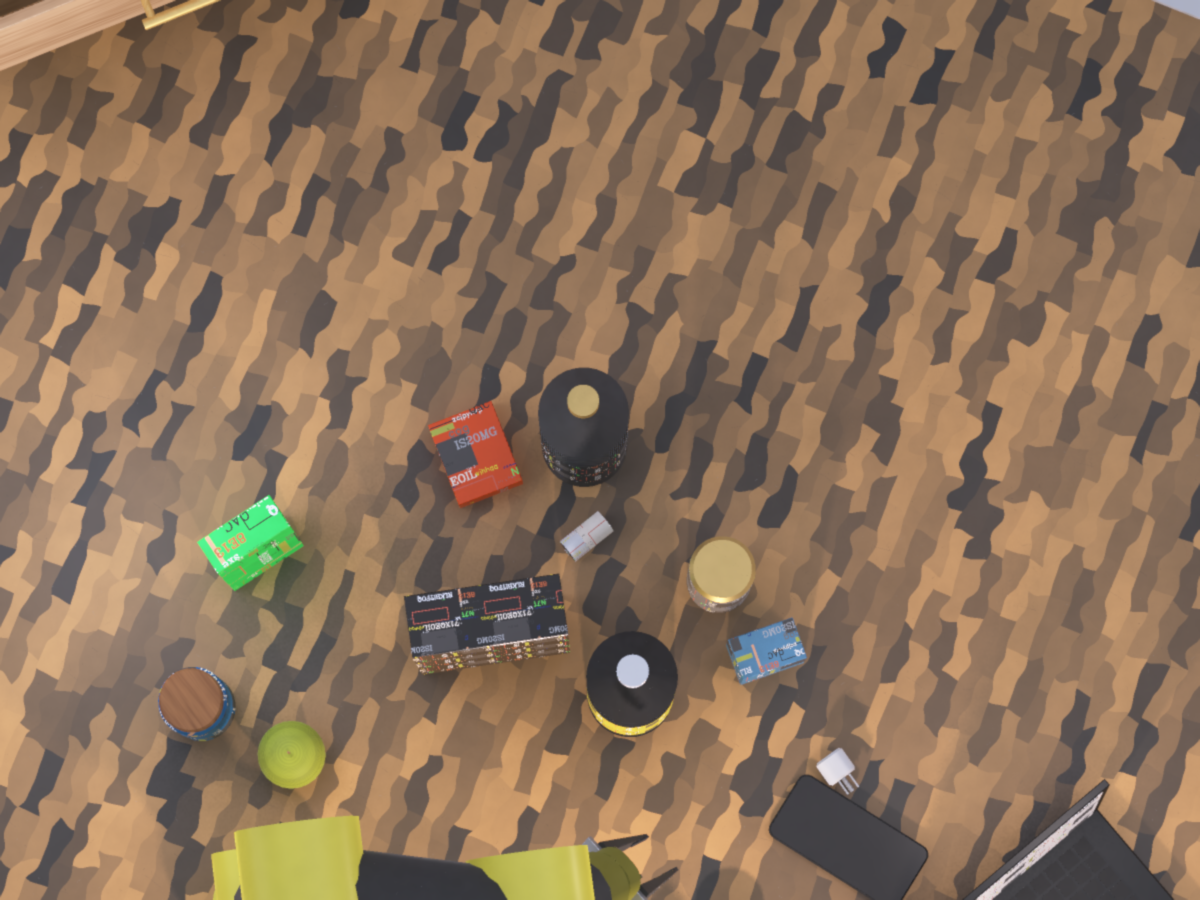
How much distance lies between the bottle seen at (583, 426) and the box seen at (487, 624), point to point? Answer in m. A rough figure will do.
0.2 m.
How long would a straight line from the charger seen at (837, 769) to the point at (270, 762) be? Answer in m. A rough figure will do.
0.6 m.
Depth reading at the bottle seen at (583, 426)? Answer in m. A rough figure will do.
3.7 m.
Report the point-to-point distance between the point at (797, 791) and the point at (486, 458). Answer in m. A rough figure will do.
0.5 m.
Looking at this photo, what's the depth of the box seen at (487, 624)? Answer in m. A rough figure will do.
3.7 m.
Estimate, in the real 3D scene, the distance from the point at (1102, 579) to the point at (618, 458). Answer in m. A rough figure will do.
0.5 m.
